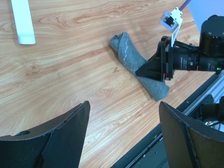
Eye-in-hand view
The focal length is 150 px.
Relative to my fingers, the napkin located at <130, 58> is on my right.
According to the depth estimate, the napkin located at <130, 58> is 399mm from the camera.
